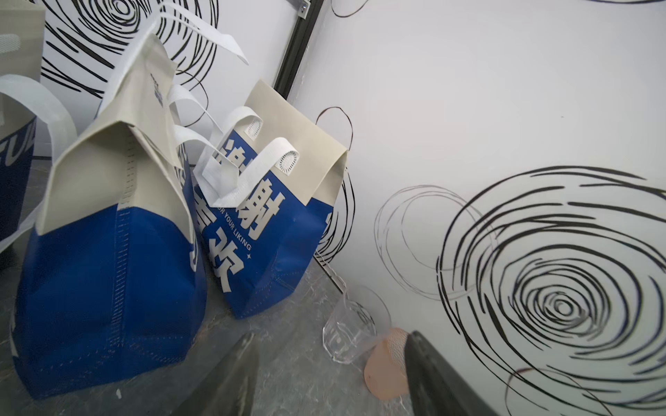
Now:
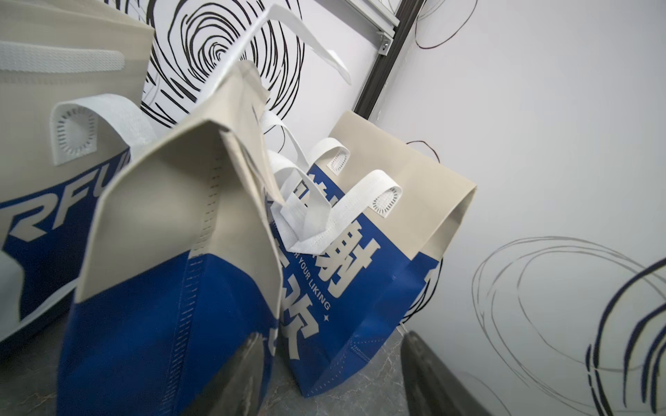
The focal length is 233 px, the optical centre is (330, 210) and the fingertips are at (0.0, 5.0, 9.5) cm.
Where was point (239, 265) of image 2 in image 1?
[161, 213]
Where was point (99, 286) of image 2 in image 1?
[55, 224]
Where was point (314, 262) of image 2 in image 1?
[236, 215]
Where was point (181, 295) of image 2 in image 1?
[115, 237]
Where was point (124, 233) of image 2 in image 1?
[69, 190]
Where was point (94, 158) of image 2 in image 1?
[3, 131]
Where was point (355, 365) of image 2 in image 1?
[281, 293]
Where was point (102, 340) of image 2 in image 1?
[59, 267]
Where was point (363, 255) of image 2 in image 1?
[273, 205]
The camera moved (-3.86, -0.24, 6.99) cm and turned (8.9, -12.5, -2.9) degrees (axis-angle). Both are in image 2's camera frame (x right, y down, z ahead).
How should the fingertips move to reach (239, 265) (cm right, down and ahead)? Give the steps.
Match in image 1: (161, 213)
Lens distortion: small, but non-square pixels can throw off triangulation
Depth by eye ≈ 11.5 cm
Right of the camera ≈ -4.5 cm
Down from the camera ≈ 2.5 cm
From the fingertips = (right, down, depth) - fingertips = (-4.5, 2.5, 11.5) - (0.0, 5.0, 9.5) = (-4.5, -2.5, 2.0) cm
If I closed now, would that point be between the fingertips? no
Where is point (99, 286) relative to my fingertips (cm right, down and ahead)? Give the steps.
Match in image 1: (55, 224)
Lens distortion: small
With the camera's turn undone = (55, 224) rotated by (-8.9, 12.5, 2.9) degrees = (149, 244)
Shift in x = 149 - 99 = 50 px
Pixels from centre = 149 - 330 = -181 px
Depth = (focal length · move right - pixels from centre · move ahead) / shift = (233 · (-3.86) - (-181) · 6.99) / 50 = (-899.38 - (-1265.19)) / 50 = 365.81 / 50 = 7.3 cm
Right of the camera = (x - centre x) · depth / focal length = (99 - 330) · 7.3 / 233 = -7.2 cm
Down from the camera = (y - centre y) · depth / focal length = (286 - 210) · 7.3 / 233 = 2.4 cm
From the fingertips = (right, down, depth) - fingertips = (-7.2, 2.4, 7.3) - (0.0, 5.0, 9.5) = (-7.2, -2.6, -2.2) cm
If I closed now, would that point be between the fingertips? no
